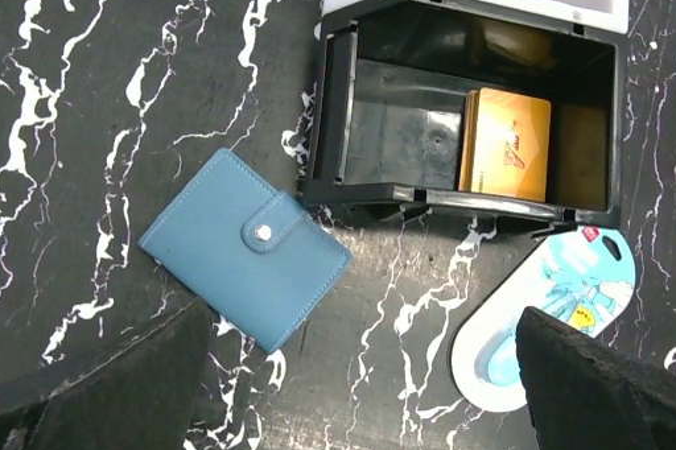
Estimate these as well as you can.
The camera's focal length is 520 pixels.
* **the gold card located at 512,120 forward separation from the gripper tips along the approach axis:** 21 centimetres
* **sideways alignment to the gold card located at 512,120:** 10 centimetres right
